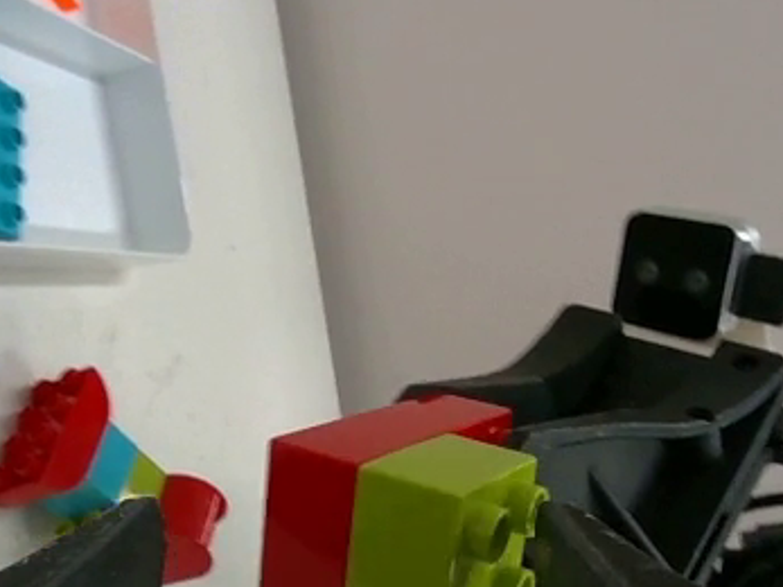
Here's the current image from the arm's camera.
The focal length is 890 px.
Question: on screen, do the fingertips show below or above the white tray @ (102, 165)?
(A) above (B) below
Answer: B

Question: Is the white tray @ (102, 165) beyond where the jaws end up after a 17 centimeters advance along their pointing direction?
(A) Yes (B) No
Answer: A

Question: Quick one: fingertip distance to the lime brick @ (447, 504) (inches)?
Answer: 0.7 inches.

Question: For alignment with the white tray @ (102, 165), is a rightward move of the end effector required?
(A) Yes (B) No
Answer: B

